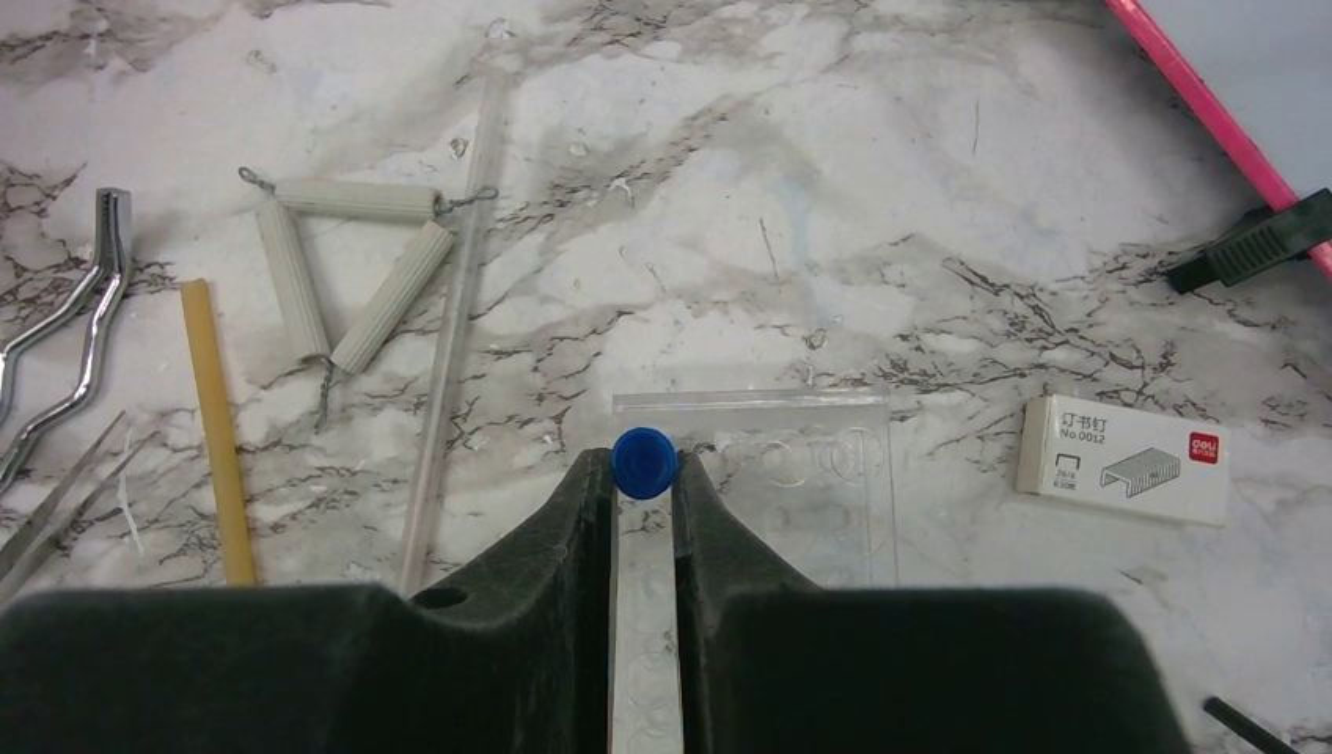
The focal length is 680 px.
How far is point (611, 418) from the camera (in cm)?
21.9
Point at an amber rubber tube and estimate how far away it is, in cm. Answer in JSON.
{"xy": [197, 302], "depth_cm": 22.3}
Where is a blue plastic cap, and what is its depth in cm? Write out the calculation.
Location: (644, 464)
Endpoints: (644, 428), (644, 498)
Apparent span = 498 - 428 = 70 px
True span ≈ 1.3 cm
Distance from the camera = focal length · true span / apparent span = 680 · 1.3 / 70 = 12.6 cm
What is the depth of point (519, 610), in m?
0.065
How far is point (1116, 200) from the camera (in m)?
0.226
